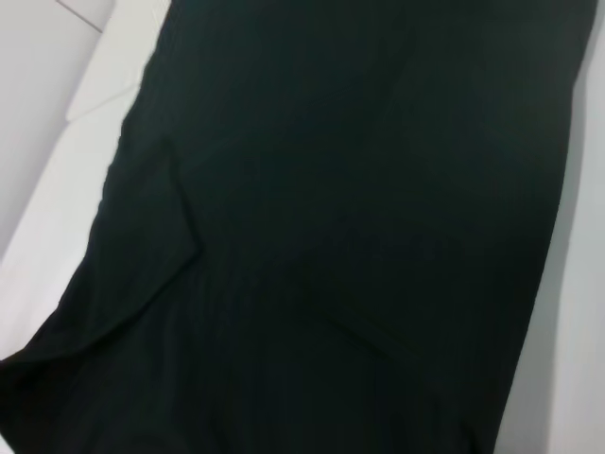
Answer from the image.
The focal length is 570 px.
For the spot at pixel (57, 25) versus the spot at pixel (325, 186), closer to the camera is the spot at pixel (325, 186).
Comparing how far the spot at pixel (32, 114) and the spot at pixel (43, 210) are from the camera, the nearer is the spot at pixel (43, 210).
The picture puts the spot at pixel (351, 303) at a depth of 290 mm.
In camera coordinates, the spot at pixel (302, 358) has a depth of 297 mm.
